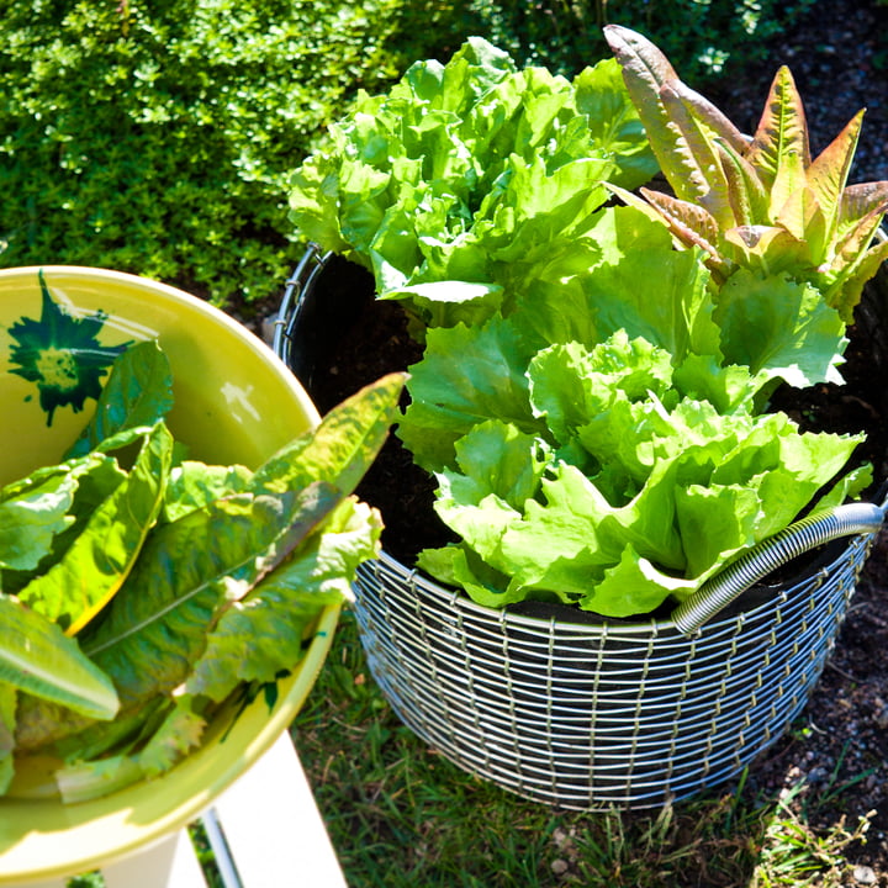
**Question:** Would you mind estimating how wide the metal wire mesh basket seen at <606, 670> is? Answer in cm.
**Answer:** The physical width of the metal wire mesh basket seen at <606, 670> comes out to 33.9 cm.

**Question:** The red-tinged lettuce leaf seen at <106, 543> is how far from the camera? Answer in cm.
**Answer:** From the viewpoint of this photo, the red-tinged lettuce leaf seen at <106, 543> is 92.7 cm away.

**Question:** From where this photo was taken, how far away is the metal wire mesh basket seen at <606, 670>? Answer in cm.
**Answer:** Looking through the camera, the metal wire mesh basket seen at <606, 670> is about 115.7 cm away.

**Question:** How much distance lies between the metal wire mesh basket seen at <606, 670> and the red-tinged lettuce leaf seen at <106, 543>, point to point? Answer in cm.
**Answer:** The distance separating the metal wire mesh basket seen at <606, 670> and the red-tinged lettuce leaf seen at <106, 543> is roughly 39.6 cm.

